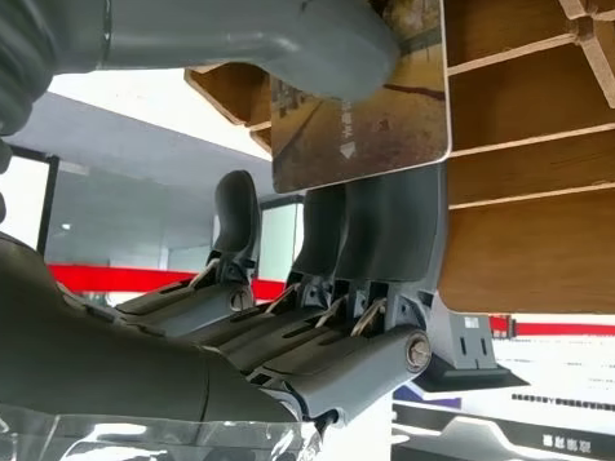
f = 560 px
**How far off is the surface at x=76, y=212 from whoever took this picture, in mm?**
~3366 mm

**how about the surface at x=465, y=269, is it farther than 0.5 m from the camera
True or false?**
False

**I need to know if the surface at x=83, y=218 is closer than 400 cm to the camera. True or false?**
True

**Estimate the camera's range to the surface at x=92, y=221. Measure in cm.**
~343.2 cm

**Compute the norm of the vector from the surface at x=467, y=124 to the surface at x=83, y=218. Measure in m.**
~3.510 m

